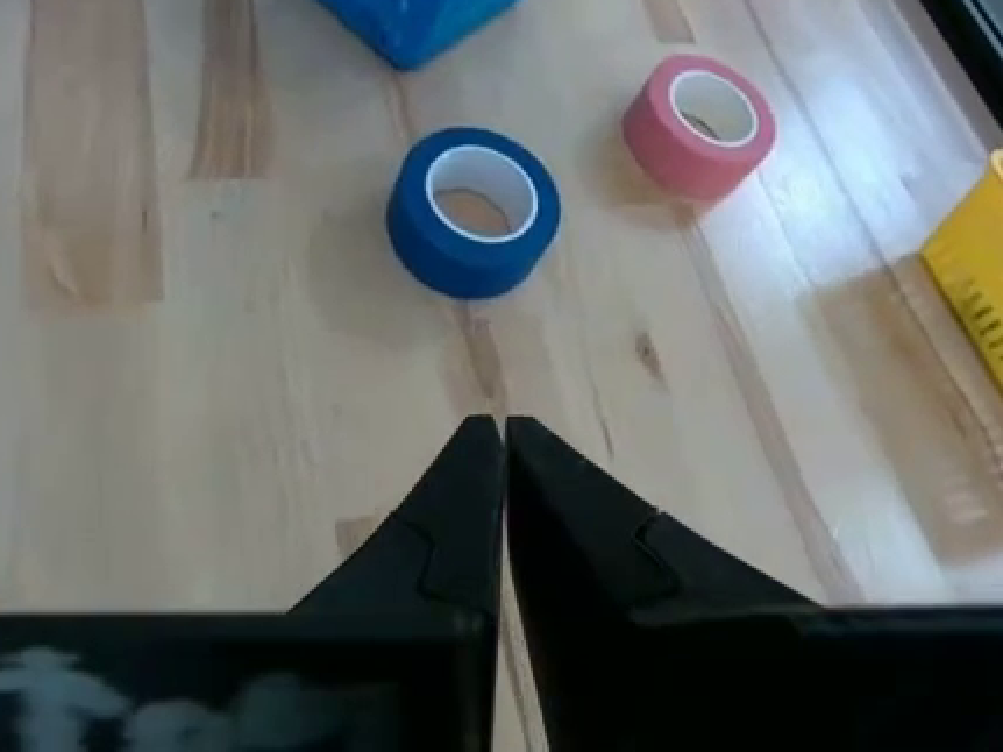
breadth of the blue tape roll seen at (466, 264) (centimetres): 5.7
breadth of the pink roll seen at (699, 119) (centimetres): 5.7
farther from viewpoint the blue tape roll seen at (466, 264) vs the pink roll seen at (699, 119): pink roll
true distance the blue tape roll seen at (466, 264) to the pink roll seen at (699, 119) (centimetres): 15.5
